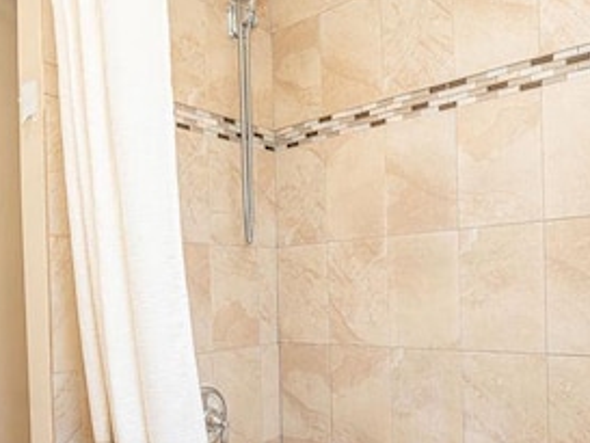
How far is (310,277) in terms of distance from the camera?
5.31ft

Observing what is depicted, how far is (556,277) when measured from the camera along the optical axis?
121 centimetres

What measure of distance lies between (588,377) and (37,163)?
129 centimetres

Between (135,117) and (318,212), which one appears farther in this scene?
(318,212)

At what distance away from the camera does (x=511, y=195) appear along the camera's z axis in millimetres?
1297

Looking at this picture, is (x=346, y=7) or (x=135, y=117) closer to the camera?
(x=135, y=117)

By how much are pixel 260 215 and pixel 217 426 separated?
64cm

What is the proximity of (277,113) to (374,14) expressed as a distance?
39cm

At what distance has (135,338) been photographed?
40.8 inches

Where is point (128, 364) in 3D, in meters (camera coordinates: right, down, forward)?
(-0.33, 0.28, 1.04)

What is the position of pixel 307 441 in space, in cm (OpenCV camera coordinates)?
(4, 67, 158)

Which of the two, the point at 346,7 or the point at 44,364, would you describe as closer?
the point at 44,364

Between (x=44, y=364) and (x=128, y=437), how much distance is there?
0.30 meters

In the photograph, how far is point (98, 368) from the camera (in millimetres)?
1101

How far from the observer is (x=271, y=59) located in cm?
180

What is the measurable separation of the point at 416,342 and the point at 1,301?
1219mm

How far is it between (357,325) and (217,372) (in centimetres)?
41

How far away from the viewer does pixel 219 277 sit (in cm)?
154

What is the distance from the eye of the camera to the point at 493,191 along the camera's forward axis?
4.34ft

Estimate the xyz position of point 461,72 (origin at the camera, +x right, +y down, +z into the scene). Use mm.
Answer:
(398, -342, 1408)

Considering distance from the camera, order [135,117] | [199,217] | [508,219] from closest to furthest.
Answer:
1. [135,117]
2. [508,219]
3. [199,217]

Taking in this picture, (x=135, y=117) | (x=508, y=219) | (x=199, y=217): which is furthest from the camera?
(x=199, y=217)

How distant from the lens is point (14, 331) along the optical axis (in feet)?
5.37
